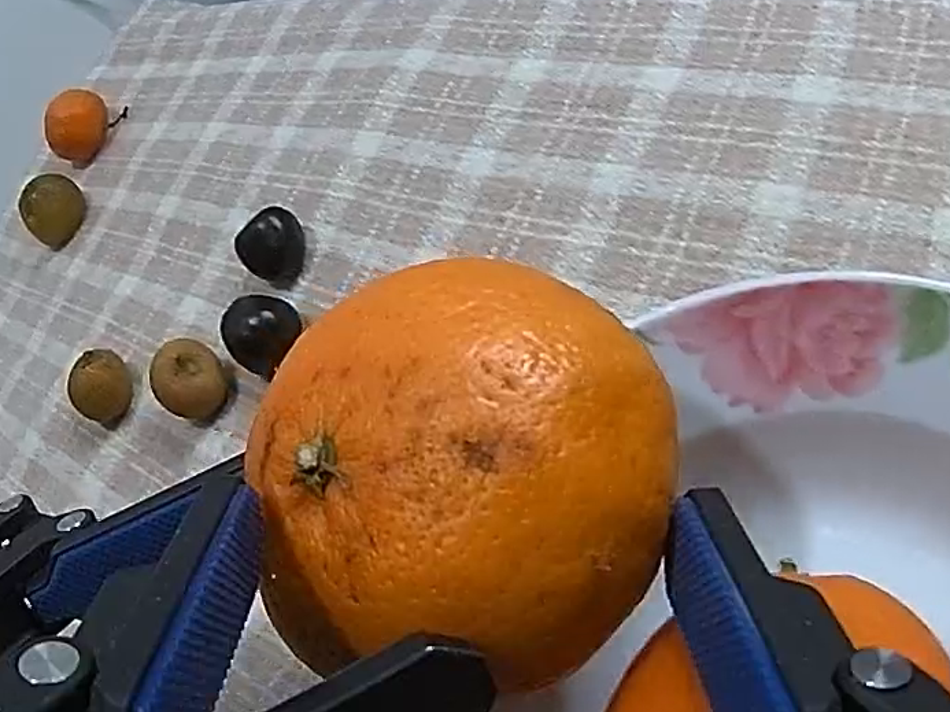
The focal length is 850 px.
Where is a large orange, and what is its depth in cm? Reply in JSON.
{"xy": [470, 467], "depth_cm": 10.6}
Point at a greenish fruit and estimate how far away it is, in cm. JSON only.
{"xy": [54, 207], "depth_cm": 37.6}
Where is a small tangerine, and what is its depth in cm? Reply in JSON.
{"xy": [78, 122], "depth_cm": 39.8}
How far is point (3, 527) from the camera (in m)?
0.158
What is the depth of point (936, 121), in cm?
19.6
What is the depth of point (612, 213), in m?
0.236
